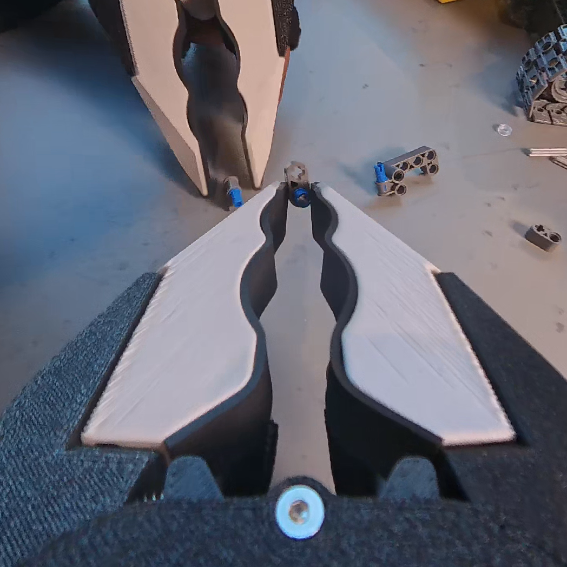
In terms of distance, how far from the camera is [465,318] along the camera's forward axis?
84 mm

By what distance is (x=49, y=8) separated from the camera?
1.002ft

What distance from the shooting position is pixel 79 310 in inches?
7.64

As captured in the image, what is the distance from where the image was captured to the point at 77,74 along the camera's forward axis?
0.27 m

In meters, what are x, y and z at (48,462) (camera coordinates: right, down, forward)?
(-0.032, 0.024, 0.066)

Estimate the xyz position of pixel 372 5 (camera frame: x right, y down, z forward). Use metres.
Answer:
(0.072, -0.226, 0.322)

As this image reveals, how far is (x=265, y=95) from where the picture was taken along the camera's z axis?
200mm

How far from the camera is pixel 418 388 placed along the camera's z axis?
0.237 ft

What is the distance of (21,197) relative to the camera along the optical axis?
222 millimetres

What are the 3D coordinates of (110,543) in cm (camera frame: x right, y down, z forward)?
(-1.9, 2.8, 5.4)

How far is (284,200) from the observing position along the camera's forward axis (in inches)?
5.04

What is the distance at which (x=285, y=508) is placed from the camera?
0.06 meters
